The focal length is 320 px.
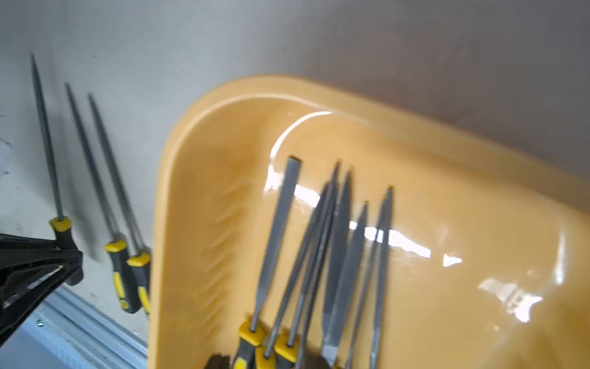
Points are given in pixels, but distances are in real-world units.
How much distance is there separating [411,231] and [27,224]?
1.209 feet

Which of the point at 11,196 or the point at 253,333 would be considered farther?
the point at 11,196

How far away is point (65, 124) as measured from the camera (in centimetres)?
23.3

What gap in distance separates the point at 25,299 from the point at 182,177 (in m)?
0.188

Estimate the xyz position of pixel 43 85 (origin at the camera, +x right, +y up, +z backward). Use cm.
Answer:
(-19.0, 6.9, -22.8)

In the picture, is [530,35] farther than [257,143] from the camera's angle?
No

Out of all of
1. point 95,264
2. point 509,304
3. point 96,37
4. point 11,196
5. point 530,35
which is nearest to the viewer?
point 530,35

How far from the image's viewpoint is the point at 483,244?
0.471 ft

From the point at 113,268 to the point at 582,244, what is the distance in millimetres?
286

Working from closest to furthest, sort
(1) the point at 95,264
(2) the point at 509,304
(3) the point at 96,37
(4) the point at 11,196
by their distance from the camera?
1. (2) the point at 509,304
2. (3) the point at 96,37
3. (1) the point at 95,264
4. (4) the point at 11,196

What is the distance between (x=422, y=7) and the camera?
0.128m

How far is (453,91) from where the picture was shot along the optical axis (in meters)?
0.132

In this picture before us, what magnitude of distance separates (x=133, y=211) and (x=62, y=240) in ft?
0.181

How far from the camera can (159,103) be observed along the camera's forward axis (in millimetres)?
190

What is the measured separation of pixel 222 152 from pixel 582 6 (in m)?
0.129

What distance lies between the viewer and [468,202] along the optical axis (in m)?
0.141

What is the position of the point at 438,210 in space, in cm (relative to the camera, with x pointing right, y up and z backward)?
(6.1, -1.1, -14.6)

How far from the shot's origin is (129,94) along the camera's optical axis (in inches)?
7.77

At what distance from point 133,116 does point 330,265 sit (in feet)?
0.496

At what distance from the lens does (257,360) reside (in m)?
0.201

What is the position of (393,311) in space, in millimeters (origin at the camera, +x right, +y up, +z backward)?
(50, -62, -170)

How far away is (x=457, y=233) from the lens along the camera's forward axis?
0.480ft

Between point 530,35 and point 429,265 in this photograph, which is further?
point 429,265
